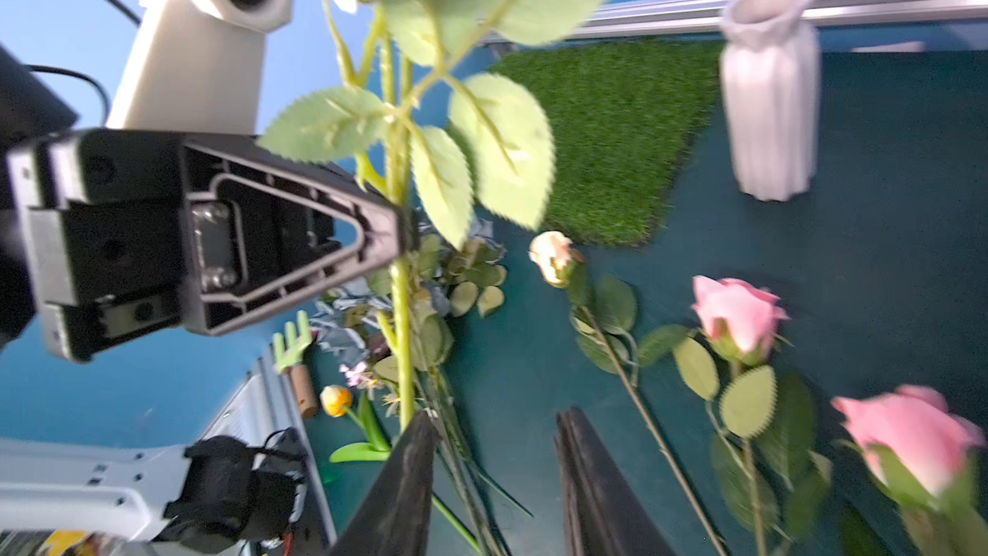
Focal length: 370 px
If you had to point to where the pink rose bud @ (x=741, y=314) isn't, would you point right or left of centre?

Left.

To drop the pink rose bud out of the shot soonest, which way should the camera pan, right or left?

Left.

